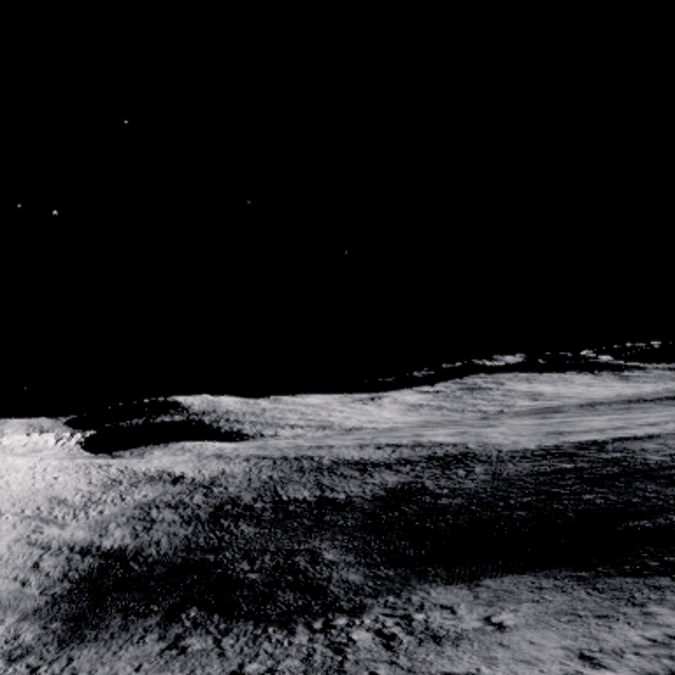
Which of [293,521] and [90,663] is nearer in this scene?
[90,663]

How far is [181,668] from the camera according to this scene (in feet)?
84.3

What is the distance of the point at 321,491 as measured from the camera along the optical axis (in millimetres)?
67272

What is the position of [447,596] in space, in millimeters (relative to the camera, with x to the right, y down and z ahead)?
(5862, 14215, 29317)

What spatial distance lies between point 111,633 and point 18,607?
14963 millimetres

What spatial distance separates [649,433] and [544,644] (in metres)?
55.3

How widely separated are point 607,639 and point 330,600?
735 inches

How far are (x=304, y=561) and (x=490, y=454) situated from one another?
3761cm

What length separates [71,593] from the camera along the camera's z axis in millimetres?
45413

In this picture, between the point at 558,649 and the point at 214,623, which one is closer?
the point at 558,649

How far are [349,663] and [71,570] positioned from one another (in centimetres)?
3994

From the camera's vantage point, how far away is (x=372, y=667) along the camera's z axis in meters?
20.7

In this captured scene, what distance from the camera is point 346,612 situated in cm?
3018

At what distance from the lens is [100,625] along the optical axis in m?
37.0

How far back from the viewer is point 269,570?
42022 mm

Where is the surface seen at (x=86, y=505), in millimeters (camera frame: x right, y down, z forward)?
(-33525, 22777, 69474)

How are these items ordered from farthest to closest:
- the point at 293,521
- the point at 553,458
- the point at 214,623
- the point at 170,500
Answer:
the point at 170,500 → the point at 553,458 → the point at 293,521 → the point at 214,623

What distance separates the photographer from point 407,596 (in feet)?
101

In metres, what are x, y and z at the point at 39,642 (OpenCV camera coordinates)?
(-21.40, 22.00, 35.81)

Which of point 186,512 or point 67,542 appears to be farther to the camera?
point 186,512

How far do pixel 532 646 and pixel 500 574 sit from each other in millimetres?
12328

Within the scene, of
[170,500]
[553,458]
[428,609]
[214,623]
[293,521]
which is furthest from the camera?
[170,500]

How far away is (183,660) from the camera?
27030mm
